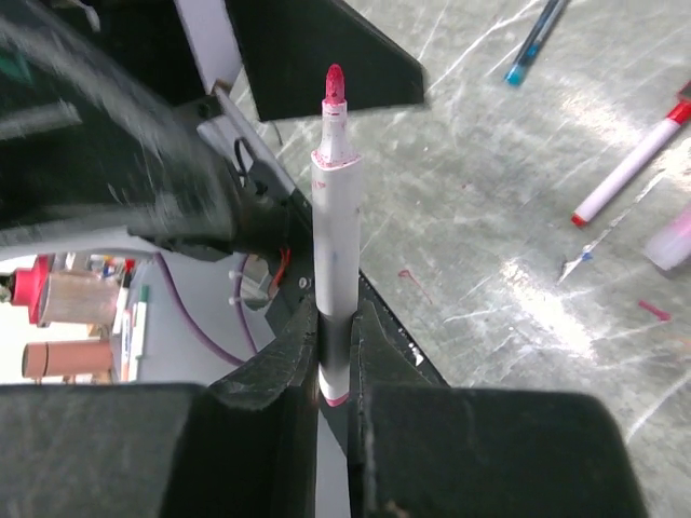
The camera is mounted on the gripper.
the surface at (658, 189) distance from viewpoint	232 mm.
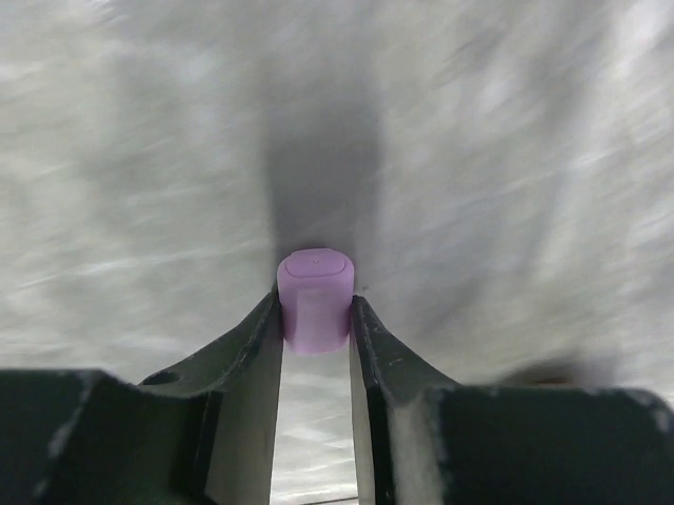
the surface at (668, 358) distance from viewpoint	213 mm.
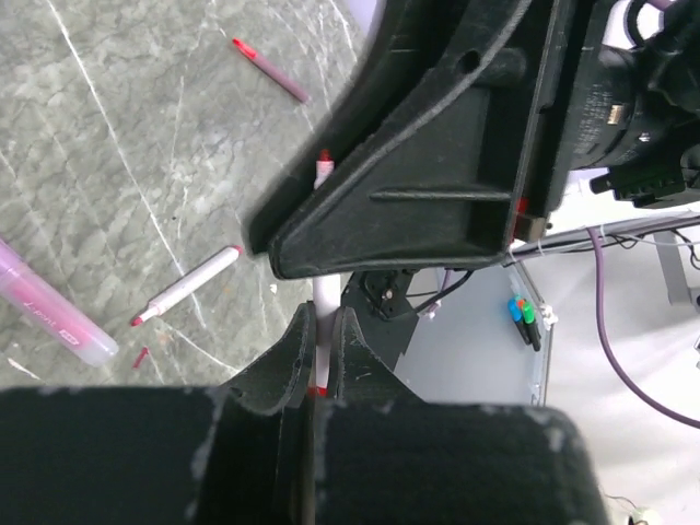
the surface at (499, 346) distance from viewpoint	752 mm.
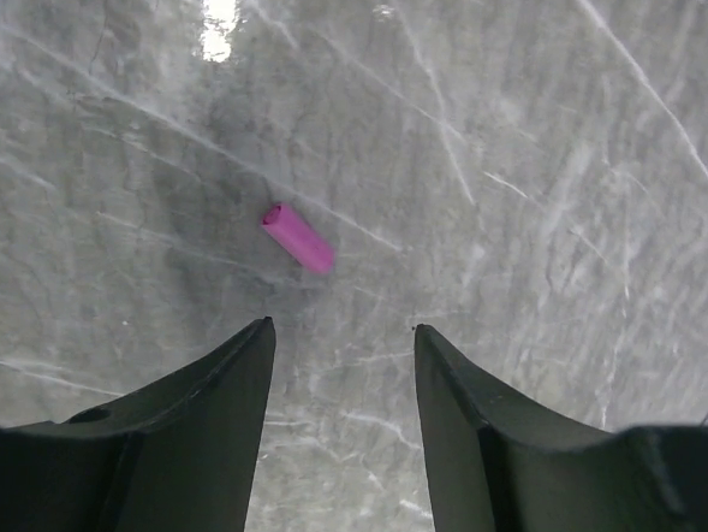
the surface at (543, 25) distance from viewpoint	188 mm.
